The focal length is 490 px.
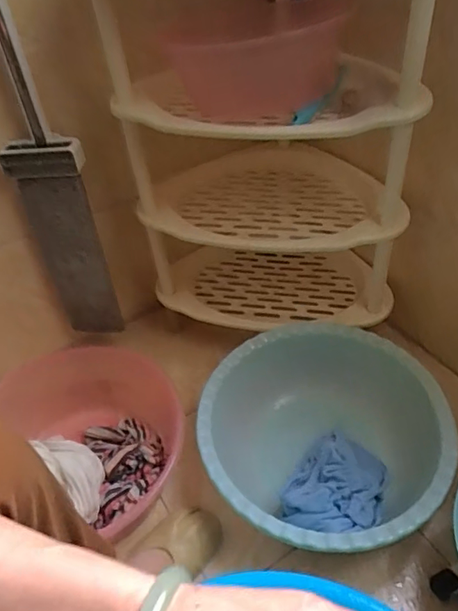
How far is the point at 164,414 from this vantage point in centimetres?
93.7

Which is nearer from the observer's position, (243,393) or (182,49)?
(182,49)

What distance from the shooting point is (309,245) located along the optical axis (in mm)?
814

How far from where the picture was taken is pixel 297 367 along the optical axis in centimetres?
88.6

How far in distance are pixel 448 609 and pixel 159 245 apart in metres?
0.712

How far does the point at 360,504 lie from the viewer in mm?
720

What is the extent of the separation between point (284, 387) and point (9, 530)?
0.648 metres

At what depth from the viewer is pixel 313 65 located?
777 mm

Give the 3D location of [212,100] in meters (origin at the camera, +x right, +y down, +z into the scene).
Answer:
(-0.028, -0.349, 0.830)

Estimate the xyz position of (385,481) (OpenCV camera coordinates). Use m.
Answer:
(0.250, 0.280, 0.795)

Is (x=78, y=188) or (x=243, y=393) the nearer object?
(x=78, y=188)

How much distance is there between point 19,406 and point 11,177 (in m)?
0.426

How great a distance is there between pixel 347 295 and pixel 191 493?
0.485m

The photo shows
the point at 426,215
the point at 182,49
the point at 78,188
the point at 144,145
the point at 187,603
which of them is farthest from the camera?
the point at 144,145

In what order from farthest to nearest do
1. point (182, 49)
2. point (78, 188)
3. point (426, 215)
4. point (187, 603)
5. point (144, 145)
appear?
point (144, 145)
point (426, 215)
point (78, 188)
point (182, 49)
point (187, 603)

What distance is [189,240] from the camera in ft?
2.817

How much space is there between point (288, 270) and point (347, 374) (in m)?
0.307

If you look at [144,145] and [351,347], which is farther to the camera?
[144,145]

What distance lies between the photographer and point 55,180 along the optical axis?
0.784 meters

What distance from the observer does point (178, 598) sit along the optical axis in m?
0.251

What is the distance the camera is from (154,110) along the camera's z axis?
28.94 inches

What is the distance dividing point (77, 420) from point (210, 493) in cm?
29.7

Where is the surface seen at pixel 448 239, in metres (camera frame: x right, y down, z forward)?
(0.389, -0.117, 0.864)
